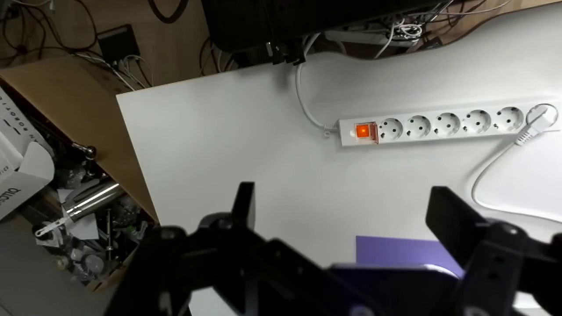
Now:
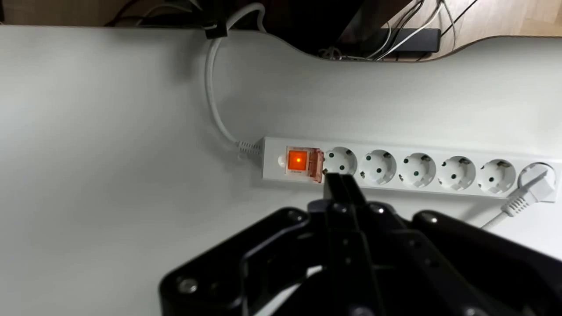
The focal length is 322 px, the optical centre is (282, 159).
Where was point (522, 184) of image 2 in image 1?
[529, 122]
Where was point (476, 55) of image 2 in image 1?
[485, 33]
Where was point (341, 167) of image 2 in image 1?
[394, 130]
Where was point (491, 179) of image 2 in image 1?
[508, 120]
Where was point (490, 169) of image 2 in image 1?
[506, 113]
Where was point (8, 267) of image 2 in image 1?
hidden
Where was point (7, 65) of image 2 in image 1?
[186, 103]
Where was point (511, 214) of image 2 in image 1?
[519, 144]
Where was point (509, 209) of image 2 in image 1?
[518, 141]
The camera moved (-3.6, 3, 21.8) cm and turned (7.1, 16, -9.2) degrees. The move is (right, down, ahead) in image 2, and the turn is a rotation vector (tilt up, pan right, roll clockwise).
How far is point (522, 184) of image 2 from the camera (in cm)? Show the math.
Match in image 1: (529, 122)
Lens distortion: small
Without the rotation = (529, 122) rotated by (-7.1, -16, 9.2) degrees = (408, 192)
Disparity in x = 408 - 522 = -114 px
Pixels from centre = 408 - 282 = 126 px
Depth = (focal length × move right - pixels from centre × move ahead) / disparity = (322 × (-3.6) - 126 × 21.8) / (-114) = (-1159.2 - 2746.8) / (-114) = -3906 / (-114) = 34.3 cm
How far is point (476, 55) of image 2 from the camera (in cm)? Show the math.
Match in image 1: (485, 33)
Lens distortion: small
Without the rotation = (485, 33) rotated by (-7.1, -16, 9.2) degrees = (383, 111)
Disparity in x = 383 - 476 = -93 px
Pixels from centre = 383 - 282 = 101 px
Depth = (focal length × move right - pixels from centre × move ahead) / disparity = (322 × (-3.6) - 101 × 21.8) / (-93) = (-1159.2 - 2201.8) / (-93) = -3361 / (-93) = 36.1 cm
